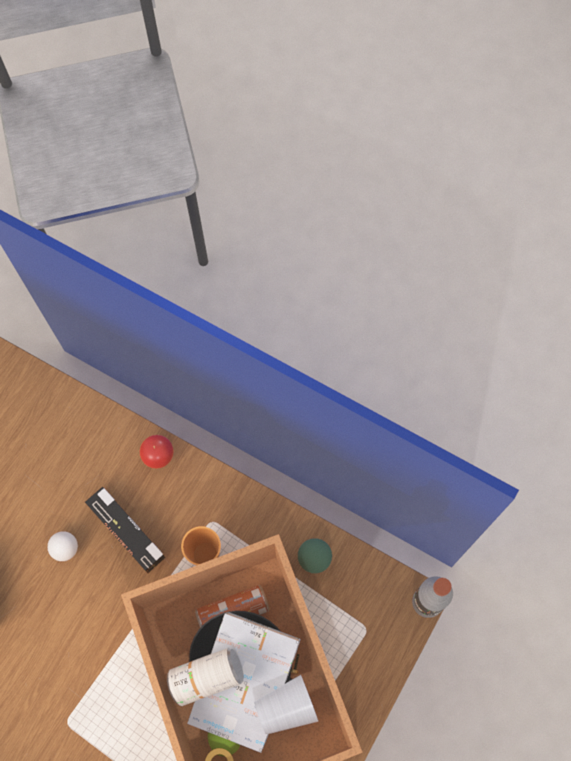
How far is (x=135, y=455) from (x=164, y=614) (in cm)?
32.2

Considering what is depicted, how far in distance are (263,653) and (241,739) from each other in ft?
0.513

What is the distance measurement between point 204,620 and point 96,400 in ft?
1.670

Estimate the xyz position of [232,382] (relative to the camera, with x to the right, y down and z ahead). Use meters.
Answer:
(-0.113, 0.004, 2.353)

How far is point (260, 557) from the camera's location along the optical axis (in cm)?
208.3

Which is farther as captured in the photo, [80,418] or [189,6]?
[189,6]

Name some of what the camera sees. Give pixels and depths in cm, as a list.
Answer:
- cup [201,545]: 215.9 cm

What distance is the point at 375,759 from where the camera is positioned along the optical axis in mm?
2690

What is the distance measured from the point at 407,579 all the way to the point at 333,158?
4.833 feet

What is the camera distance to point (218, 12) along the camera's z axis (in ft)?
10.992

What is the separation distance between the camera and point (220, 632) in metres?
1.982

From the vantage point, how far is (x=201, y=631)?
2.043 meters

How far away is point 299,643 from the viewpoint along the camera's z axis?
2.101 m

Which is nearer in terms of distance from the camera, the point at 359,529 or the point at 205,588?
the point at 205,588

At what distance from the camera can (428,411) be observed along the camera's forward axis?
2959 millimetres

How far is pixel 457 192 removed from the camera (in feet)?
10.357

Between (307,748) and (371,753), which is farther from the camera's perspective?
(371,753)

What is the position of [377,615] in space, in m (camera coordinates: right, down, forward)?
(0.176, 0.451, 2.121)
